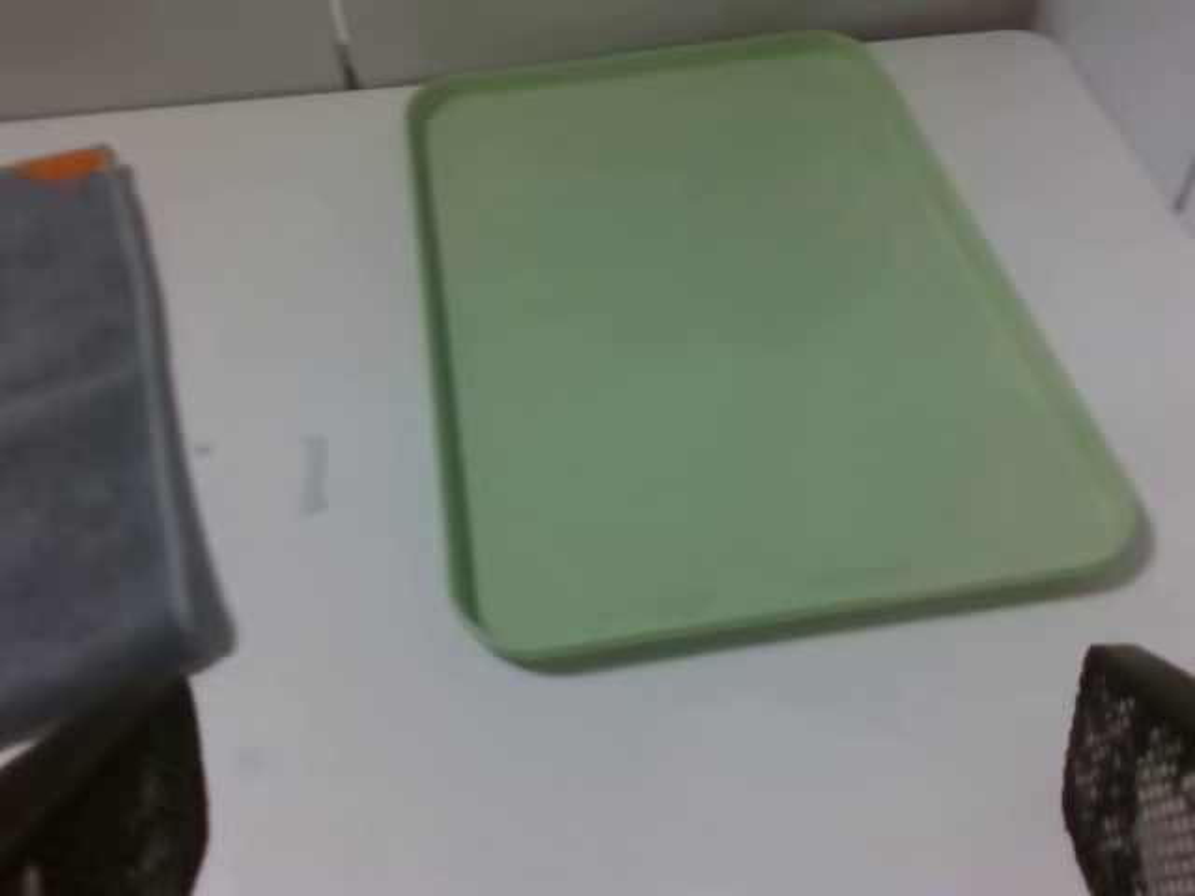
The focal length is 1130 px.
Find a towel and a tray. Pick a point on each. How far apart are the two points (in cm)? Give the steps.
Towel: at (75, 428), depth ≈ 47.0 cm
Tray: at (745, 318), depth ≈ 50.3 cm
Gap across the image ≈ 28.3 cm
Depth gap = 50.3 − 47.0 = 3.3 cm
Straight-line distance = √(gap across the image² + depth gap²) = √(28.3² + 3.3²) = 28.5 cm
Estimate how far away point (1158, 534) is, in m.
0.429
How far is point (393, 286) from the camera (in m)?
0.528
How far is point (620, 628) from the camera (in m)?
0.412
